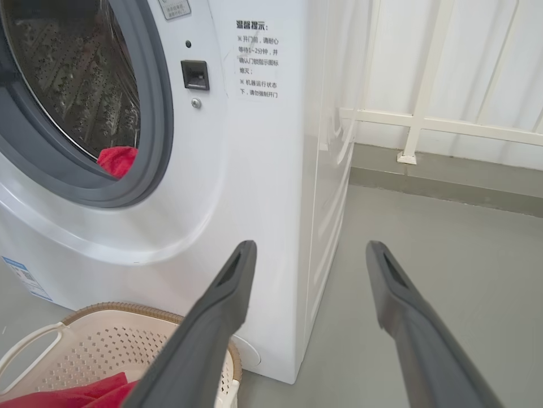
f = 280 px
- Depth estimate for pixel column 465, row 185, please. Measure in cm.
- 90.6cm
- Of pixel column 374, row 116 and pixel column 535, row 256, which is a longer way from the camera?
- pixel column 374, row 116
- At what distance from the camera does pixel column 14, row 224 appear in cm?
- 46.3cm
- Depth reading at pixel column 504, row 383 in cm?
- 41.9cm
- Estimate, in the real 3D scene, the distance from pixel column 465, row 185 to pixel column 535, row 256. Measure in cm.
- 31.4cm
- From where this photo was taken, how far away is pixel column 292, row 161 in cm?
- 22.9cm
